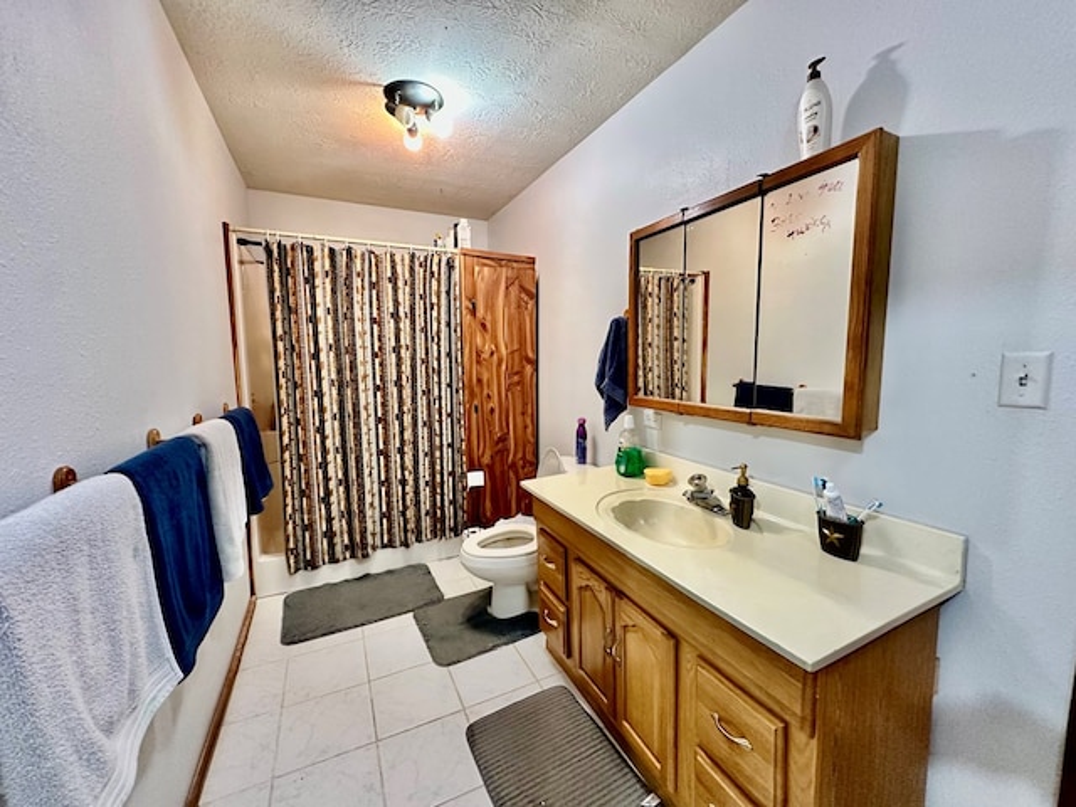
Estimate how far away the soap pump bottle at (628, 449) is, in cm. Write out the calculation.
Edge pixels: (628, 412), (628, 477)
Physical span ≈ 28.2 cm
Span in pixels = 477 - 412 = 65 px
Focal length ≈ 430 px
Depth = focal length · physical span / span in pixels = 430 · 28.2 / 65 = 186.6 cm
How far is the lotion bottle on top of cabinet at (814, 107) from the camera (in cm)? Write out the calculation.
Edge pixels: (814, 58), (814, 155)
Physical span ≈ 25.1 cm
Span in pixels = 155 - 58 = 97 px
Depth = focal length · physical span / span in pixels = 430 · 25.1 / 97 = 111.3 cm
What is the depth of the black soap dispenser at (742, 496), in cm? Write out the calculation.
Edge pixels: (743, 463), (741, 529)
Physical span ≈ 20.1 cm
Span in pixels = √((743 - 741)² + (529 - 463)²) = 66 px
Depth = focal length · physical span / span in pixels = 430 · 20.1 / 66 = 131.0 cm
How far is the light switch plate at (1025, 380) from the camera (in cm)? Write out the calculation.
Edge pixels: (1025, 351), (1025, 408)
Physical span ≈ 11.6 cm
Span in pixels = 408 - 351 = 57 px
Depth = focal length · physical span / span in pixels = 430 · 11.6 / 57 = 87.5 cm
